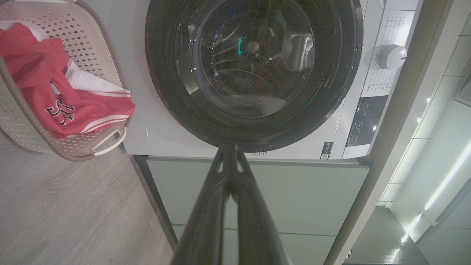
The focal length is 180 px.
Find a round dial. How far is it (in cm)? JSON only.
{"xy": [392, 57], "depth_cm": 41.2}
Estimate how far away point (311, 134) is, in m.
0.547
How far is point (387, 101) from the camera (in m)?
0.496
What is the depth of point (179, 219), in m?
0.890
